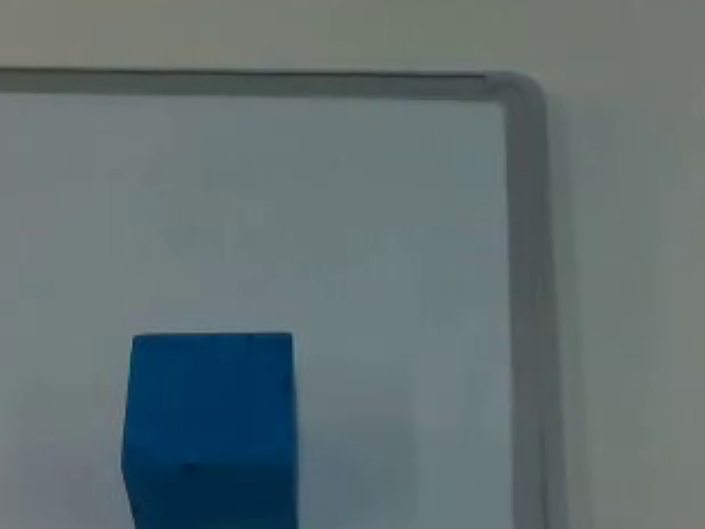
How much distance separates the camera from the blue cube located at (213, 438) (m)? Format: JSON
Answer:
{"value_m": 0.391}
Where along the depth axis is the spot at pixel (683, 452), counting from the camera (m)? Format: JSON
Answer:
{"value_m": 0.445}
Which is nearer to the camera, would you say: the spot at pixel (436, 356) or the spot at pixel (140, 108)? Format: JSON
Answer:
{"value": "spot at pixel (436, 356)"}
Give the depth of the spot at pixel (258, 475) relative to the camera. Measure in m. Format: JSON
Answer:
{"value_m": 0.393}
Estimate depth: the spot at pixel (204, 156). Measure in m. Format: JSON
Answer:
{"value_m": 0.547}
